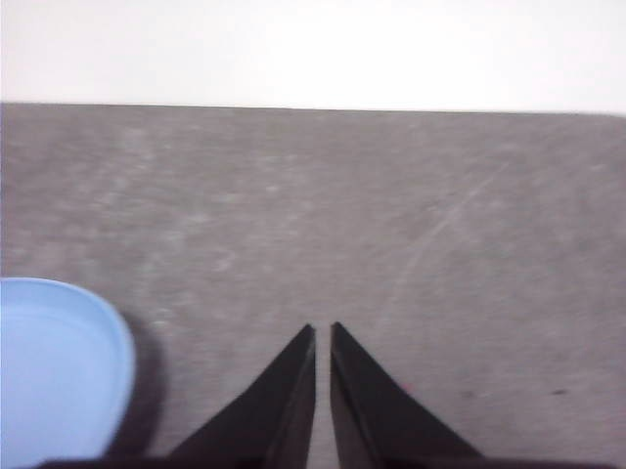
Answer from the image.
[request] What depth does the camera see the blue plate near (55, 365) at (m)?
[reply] 0.258
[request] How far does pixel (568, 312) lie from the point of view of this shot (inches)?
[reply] 12.3
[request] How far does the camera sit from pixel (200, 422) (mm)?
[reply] 235
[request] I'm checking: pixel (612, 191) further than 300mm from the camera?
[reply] yes
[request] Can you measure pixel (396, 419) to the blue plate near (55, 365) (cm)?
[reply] 25.2
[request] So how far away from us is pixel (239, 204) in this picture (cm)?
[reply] 43.3
